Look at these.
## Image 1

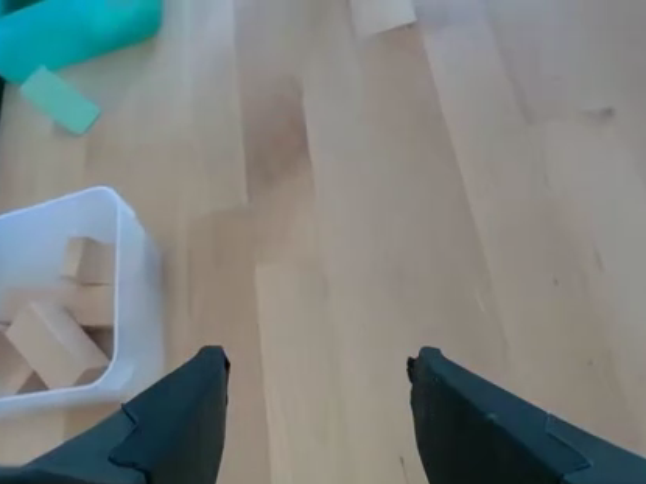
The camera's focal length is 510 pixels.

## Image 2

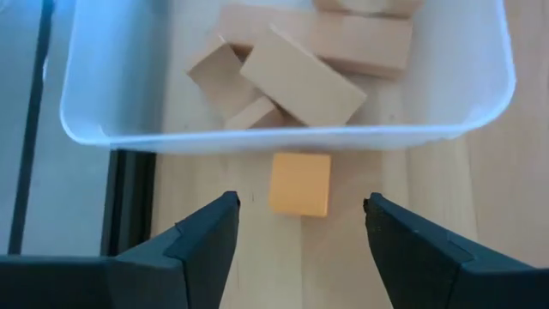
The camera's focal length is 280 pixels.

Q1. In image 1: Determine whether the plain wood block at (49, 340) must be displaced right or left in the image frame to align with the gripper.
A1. right

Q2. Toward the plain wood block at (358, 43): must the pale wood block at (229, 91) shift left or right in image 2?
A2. right

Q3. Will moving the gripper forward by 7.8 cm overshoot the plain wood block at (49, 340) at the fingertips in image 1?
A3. nope

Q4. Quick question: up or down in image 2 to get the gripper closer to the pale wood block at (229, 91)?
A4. up

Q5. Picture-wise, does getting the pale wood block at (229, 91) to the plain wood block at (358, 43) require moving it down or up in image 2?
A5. up

